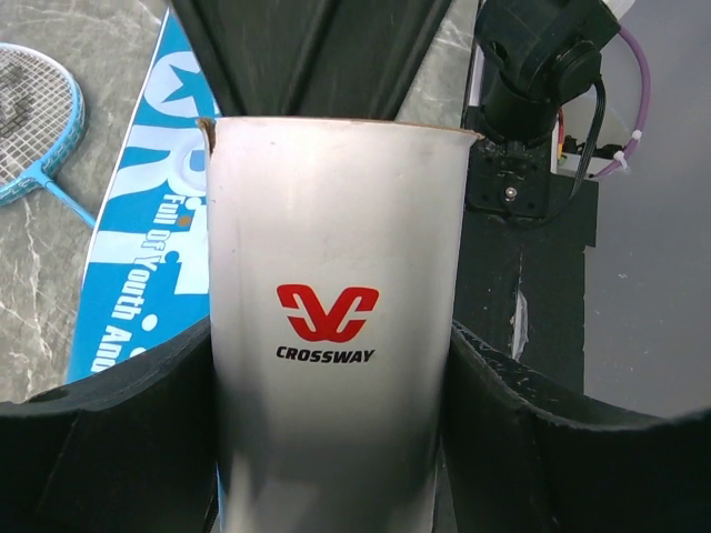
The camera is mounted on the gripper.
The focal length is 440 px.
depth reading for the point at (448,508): 300 millimetres
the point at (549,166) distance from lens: 389 millimetres
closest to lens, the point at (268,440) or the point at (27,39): The point at (268,440)
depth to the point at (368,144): 79 millimetres
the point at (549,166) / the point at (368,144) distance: 362 millimetres
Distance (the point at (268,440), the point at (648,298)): 359 millimetres
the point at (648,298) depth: 347 millimetres
